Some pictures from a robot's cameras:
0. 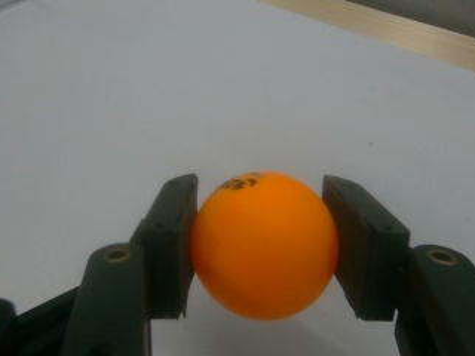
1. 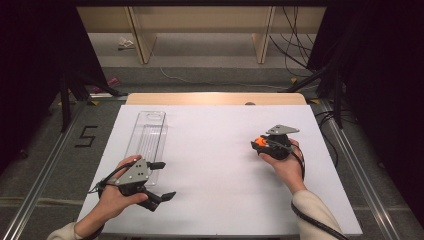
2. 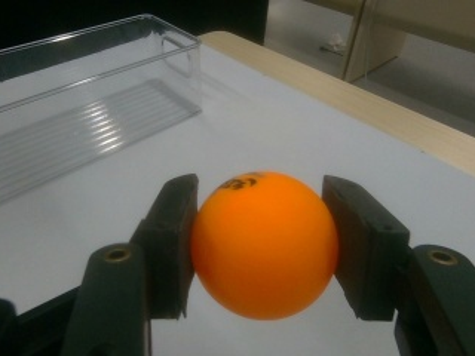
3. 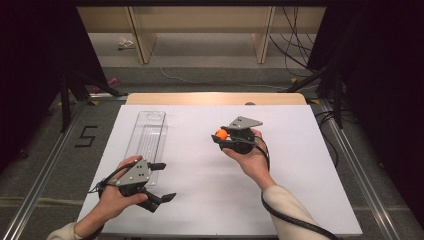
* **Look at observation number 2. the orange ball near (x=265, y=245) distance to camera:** 6.9cm
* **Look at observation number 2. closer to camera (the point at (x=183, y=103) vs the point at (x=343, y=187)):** the point at (x=343, y=187)
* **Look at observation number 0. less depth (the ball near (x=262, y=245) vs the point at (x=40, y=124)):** the ball near (x=262, y=245)
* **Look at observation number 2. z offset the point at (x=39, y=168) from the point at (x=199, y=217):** 18.5cm
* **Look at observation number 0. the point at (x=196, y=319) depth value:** 13.8cm
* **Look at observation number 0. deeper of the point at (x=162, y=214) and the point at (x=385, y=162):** the point at (x=385, y=162)
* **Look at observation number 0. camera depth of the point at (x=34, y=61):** 24.5cm
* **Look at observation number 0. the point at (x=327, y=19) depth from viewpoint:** 33.1cm
